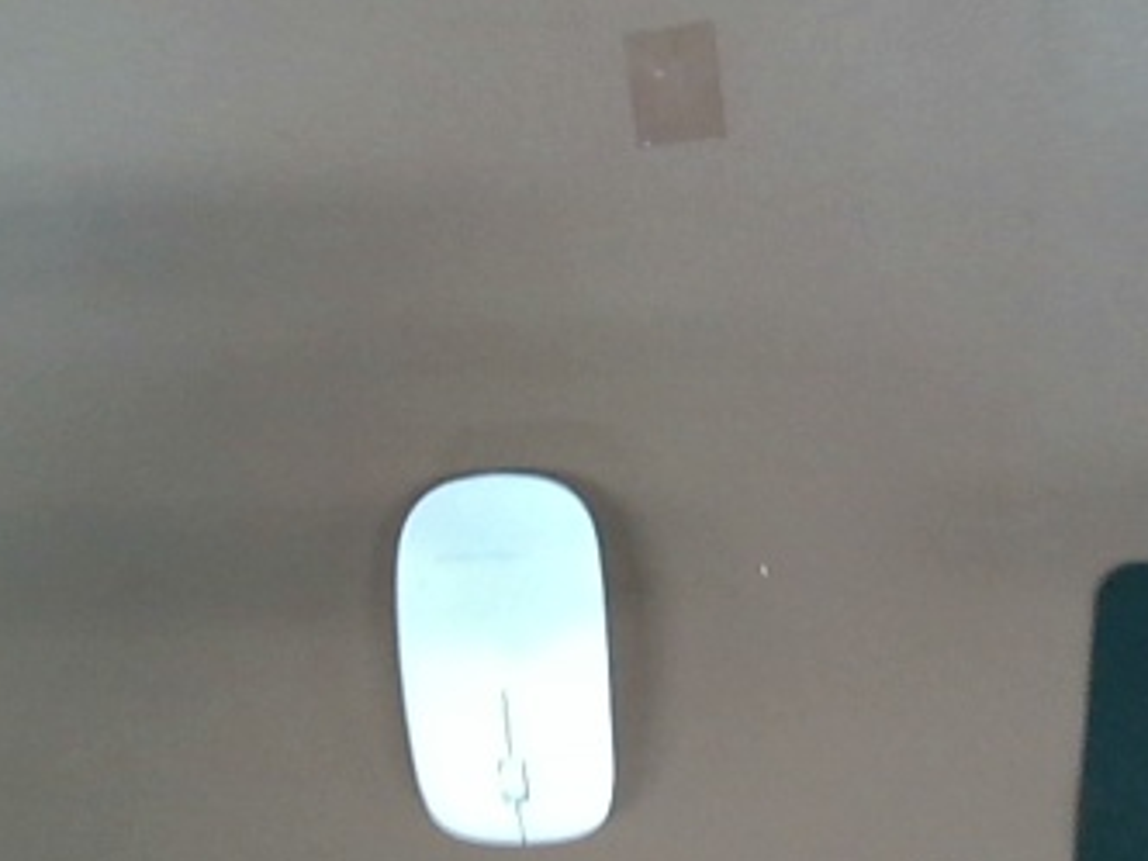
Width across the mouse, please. 2.3 in
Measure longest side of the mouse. 4.3 in
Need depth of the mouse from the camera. 14.8 in
